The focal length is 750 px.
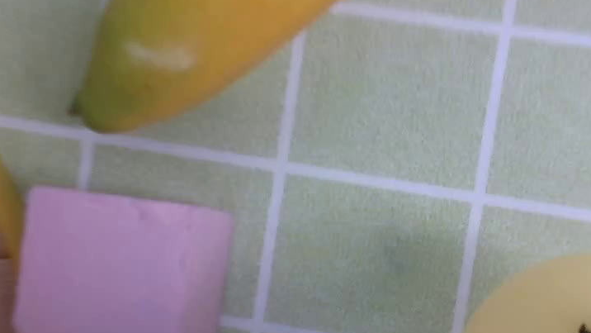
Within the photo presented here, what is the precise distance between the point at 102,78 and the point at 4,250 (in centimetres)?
4.5

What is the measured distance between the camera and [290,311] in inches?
7.07

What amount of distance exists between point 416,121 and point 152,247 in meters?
0.070

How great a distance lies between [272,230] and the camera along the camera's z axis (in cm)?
18.1

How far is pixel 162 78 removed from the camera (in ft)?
0.514

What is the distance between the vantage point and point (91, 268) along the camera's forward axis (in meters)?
0.148

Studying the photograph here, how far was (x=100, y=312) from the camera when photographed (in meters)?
0.148

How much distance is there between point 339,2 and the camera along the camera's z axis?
18.1cm

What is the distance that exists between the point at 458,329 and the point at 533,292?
56 millimetres

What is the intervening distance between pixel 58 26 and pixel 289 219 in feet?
0.245

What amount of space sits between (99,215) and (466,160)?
0.085 metres

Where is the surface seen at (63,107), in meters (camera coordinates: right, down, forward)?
(-0.057, -0.015, 0.189)

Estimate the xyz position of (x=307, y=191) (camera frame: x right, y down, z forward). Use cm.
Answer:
(0.3, 0.6, 18.1)

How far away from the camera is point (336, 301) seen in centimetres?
17.9

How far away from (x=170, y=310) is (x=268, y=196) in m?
0.045

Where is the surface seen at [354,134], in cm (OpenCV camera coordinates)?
(1.4, -0.8, 18.0)

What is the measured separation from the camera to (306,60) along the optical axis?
18.2 centimetres

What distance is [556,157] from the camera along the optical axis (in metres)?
0.175
